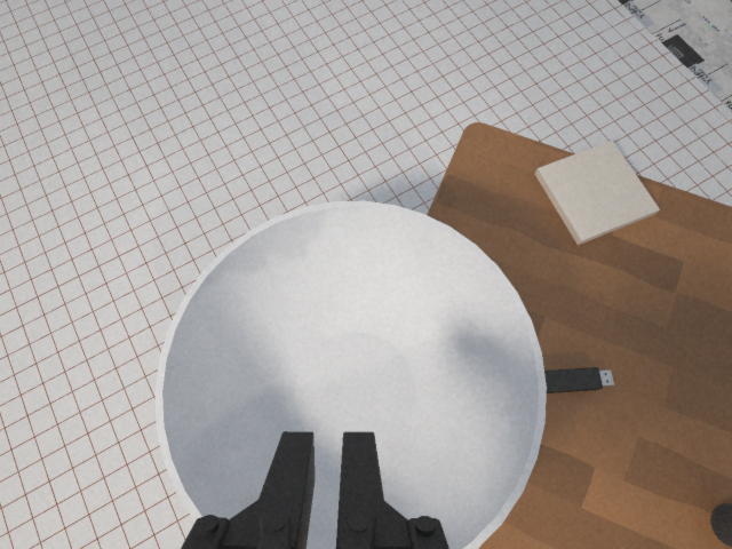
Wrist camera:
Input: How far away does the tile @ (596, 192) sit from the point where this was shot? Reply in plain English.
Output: It's about 29.2cm away.
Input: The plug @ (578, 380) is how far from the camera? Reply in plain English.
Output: Roughly 25.4cm from the viewpoint.
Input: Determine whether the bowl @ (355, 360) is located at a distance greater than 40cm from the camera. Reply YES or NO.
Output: NO
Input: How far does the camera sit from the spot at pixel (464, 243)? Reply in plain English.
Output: About 22.2cm.
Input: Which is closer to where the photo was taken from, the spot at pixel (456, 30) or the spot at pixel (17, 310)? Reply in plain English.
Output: The spot at pixel (17, 310) is closer to the camera.
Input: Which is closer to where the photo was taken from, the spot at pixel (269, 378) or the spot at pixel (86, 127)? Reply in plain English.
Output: The nearer one is the spot at pixel (269, 378).
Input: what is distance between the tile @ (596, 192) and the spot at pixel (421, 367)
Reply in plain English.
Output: About 14.4cm, straight-line.
